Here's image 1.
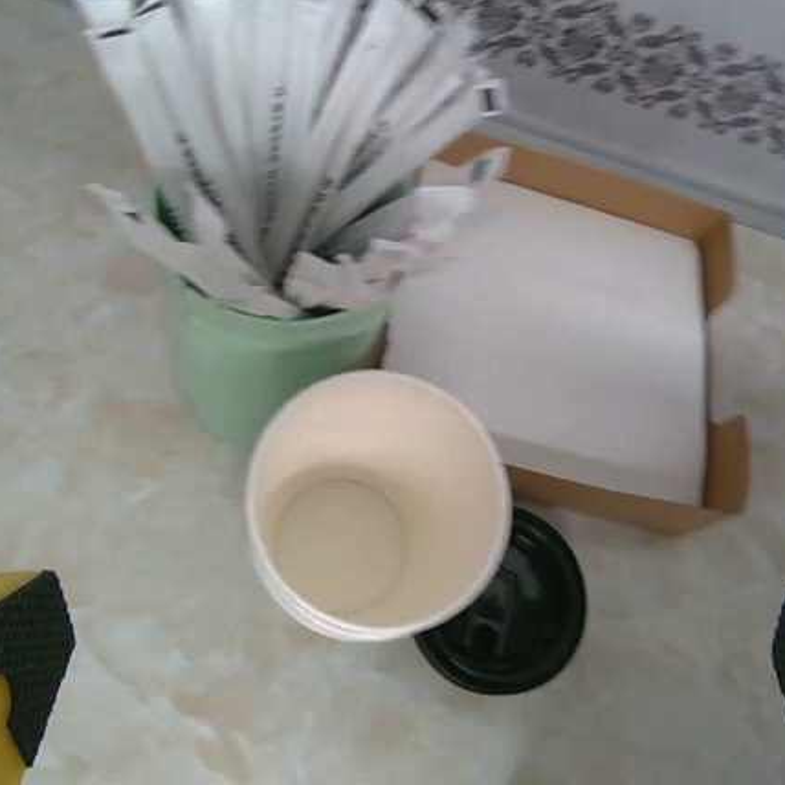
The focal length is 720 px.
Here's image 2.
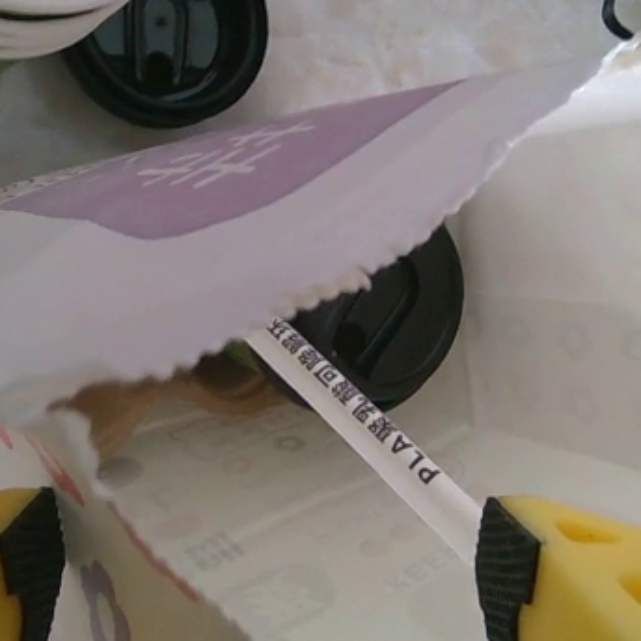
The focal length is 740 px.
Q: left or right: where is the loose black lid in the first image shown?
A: right
